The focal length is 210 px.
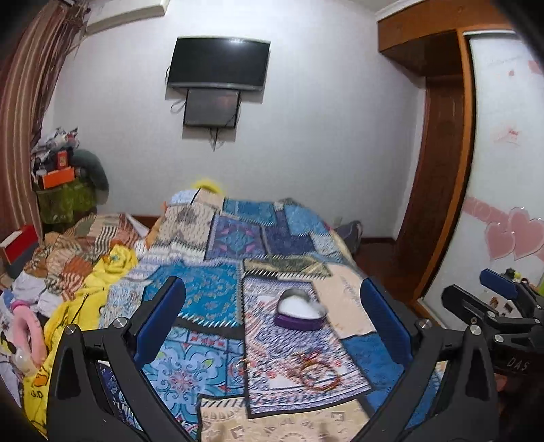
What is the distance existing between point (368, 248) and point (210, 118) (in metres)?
1.93

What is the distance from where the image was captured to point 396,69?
1.45 meters

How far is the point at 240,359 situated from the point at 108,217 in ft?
3.60

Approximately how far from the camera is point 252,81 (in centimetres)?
127.8

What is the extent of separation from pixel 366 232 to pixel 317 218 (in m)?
1.34

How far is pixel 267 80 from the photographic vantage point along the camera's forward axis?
4.438ft

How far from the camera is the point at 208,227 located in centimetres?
76.0

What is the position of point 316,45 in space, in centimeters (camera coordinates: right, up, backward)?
(37.1, 146.3, -128.0)

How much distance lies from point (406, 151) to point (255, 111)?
5.229ft

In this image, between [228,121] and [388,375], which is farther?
[228,121]

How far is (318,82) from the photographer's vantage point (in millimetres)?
1420

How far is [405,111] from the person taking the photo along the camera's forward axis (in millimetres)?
1642

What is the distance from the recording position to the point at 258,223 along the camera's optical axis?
92.7cm

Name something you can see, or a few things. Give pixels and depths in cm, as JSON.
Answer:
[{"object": "patchwork bedspread", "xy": [211, 292], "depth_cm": 42.0}, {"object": "open heart-shaped purple box", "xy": [298, 312], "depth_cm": 36.3}, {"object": "yellow garment", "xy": [99, 278], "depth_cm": 43.4}]

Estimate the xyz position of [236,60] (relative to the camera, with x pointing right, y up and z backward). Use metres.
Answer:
(-0.262, 1.155, -1.189)

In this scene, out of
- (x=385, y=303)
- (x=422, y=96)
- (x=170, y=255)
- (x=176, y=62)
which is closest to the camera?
(x=385, y=303)

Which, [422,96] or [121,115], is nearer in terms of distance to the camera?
[121,115]

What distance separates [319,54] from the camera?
1.32 meters
